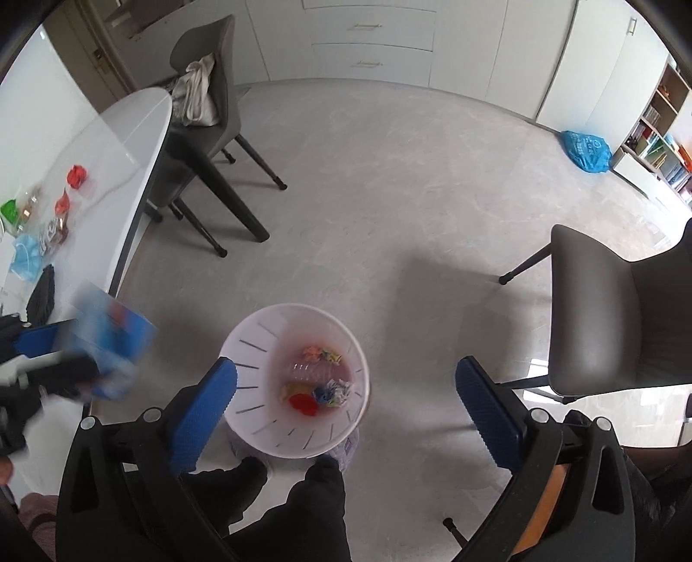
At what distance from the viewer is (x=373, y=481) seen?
73.5cm

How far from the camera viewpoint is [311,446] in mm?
368

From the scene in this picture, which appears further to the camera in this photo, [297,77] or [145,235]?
[297,77]

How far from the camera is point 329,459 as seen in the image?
27.67 inches

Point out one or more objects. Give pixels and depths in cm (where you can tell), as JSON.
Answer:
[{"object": "white slotted bin", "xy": [299, 381], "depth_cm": 58.8}, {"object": "white table", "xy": [126, 143]}, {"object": "box", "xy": [115, 342]}, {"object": "blue bag", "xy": [586, 151]}]

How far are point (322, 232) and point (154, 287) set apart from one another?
87.2 cm

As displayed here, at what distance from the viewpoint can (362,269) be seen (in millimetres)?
1003

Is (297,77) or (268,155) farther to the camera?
(297,77)

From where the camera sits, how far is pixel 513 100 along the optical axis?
118.2cm

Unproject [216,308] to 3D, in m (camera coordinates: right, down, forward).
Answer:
(-0.526, 0.094, 1.000)

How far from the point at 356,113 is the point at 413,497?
188.6cm

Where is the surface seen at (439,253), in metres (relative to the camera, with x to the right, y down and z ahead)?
(0.370, -0.125, 1.000)

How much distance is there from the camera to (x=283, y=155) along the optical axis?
1265mm

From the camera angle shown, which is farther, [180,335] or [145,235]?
[145,235]

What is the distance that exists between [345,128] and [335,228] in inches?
26.51

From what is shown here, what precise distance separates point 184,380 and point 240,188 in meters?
0.94

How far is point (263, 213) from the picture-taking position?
1.14m

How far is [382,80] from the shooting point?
56.11 inches
